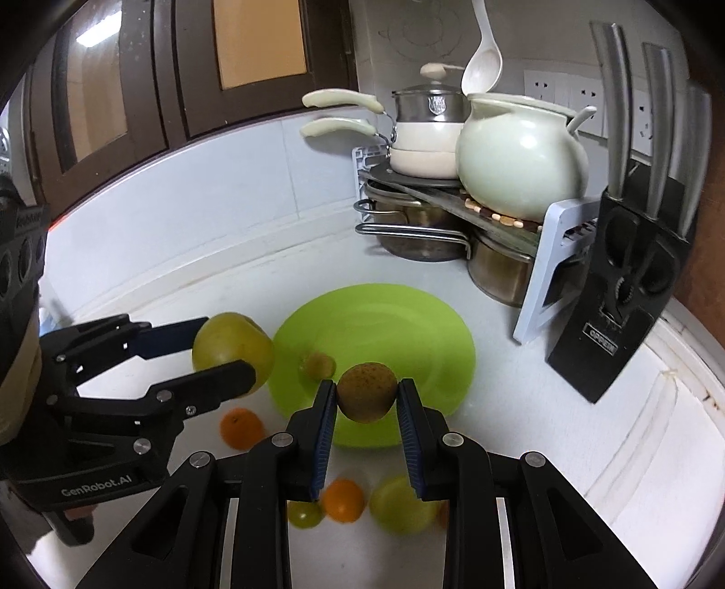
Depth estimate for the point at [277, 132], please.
0.400 m, roughly.
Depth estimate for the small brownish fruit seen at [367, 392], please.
0.112 m, roughly.
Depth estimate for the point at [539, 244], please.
0.205 m, roughly.
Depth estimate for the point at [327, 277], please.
0.435 m, roughly.
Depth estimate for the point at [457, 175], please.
0.344 m, roughly.
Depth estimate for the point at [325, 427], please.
0.090 m, roughly.
